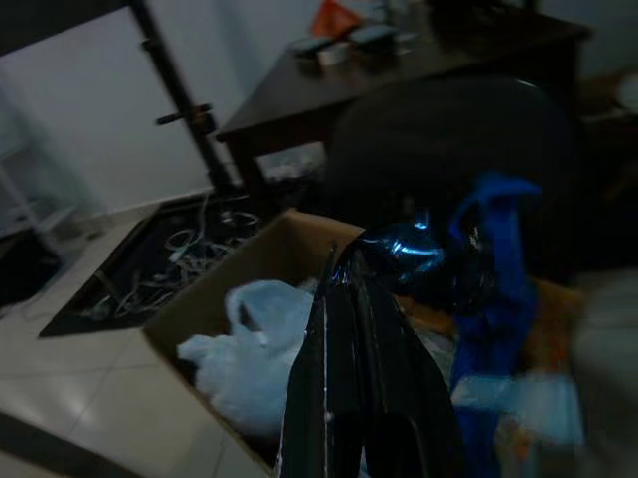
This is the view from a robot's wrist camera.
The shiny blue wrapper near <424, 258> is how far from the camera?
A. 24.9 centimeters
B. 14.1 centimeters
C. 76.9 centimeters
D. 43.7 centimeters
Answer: B
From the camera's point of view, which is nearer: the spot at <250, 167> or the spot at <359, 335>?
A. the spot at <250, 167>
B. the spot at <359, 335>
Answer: B
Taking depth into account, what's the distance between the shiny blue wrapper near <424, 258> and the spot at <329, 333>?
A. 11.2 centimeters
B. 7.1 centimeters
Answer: B
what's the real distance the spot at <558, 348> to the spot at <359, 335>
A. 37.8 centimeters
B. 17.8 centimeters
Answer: A
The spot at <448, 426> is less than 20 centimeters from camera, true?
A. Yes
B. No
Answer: A
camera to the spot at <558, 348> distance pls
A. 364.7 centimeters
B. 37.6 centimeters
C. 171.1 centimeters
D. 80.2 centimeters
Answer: B
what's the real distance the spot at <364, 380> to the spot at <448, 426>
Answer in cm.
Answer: 1.6 centimeters
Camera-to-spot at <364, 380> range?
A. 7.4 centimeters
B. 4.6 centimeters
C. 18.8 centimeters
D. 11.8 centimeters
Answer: A
